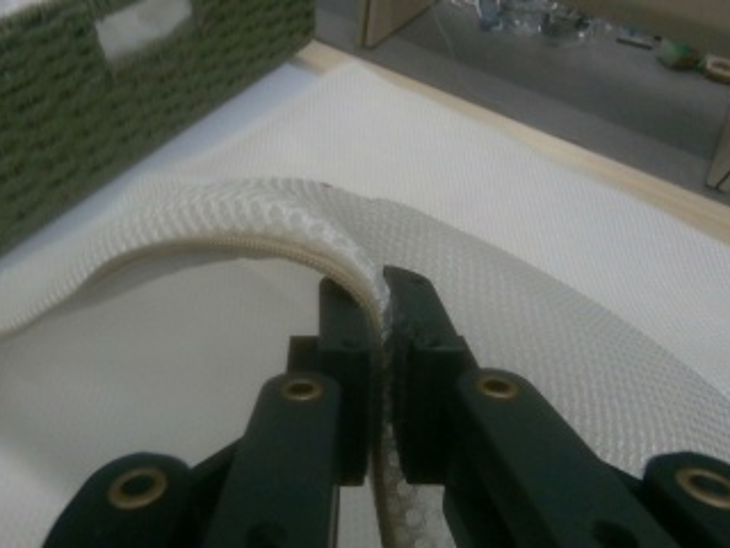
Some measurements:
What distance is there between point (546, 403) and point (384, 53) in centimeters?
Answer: 195.4 cm
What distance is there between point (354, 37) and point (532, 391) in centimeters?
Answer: 200.9 cm
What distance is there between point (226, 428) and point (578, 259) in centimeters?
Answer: 23.8 cm
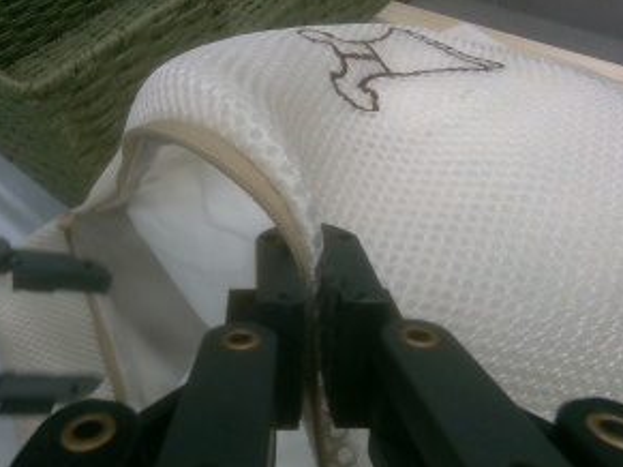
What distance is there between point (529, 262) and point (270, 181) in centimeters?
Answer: 9.2 cm
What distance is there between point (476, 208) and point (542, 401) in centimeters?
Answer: 6.1 cm
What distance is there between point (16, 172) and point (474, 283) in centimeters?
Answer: 36.3 cm
